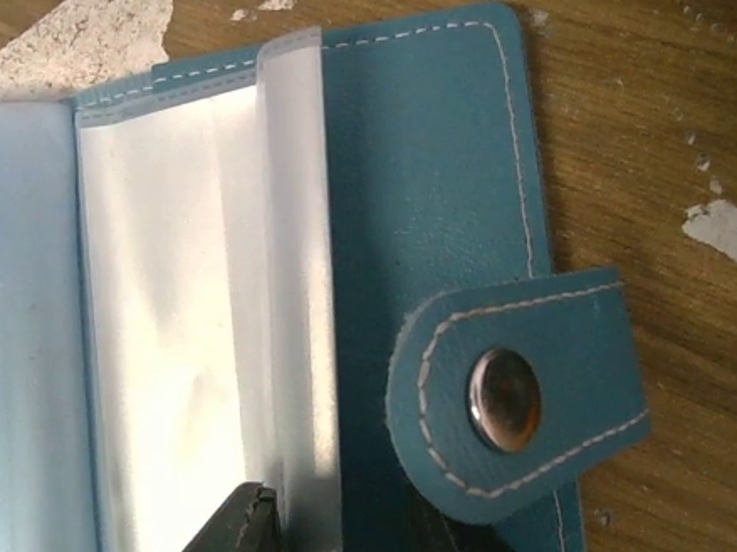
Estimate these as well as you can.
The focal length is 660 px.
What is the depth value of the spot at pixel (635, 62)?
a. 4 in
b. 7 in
a.
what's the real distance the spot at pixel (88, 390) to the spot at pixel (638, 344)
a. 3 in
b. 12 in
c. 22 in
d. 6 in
a.
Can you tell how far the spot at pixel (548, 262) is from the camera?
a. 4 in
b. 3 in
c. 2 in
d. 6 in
a.
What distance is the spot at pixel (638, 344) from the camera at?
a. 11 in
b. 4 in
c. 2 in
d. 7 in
b.
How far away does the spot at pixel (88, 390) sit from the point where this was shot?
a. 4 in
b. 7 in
a.
